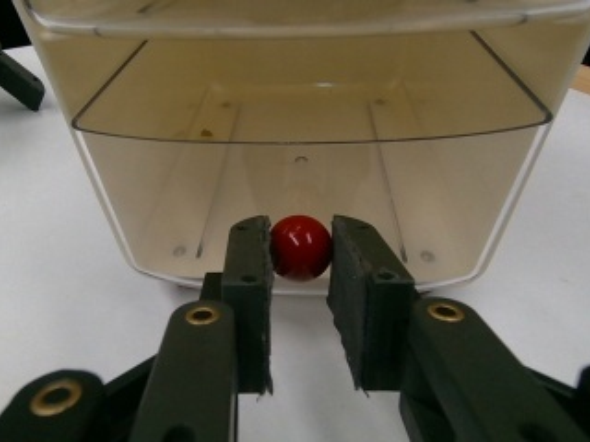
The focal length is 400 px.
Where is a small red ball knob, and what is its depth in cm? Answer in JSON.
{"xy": [299, 234], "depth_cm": 10.2}
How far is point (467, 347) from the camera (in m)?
0.06
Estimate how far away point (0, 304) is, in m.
0.17
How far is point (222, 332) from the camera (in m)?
0.06
